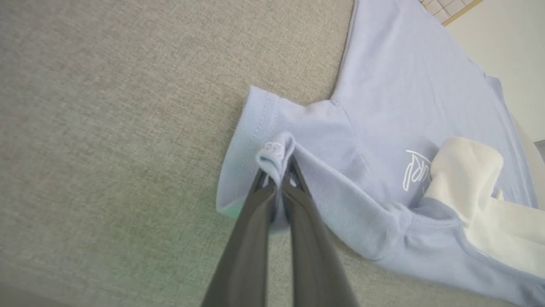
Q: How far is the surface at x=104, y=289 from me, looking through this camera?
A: 92 millimetres
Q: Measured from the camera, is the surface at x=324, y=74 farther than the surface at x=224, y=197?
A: Yes
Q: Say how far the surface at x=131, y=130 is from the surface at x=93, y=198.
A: 36 millimetres
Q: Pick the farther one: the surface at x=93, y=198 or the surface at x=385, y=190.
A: The surface at x=385, y=190
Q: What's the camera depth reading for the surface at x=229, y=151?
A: 118 millimetres
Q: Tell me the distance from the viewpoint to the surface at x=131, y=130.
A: 105 millimetres
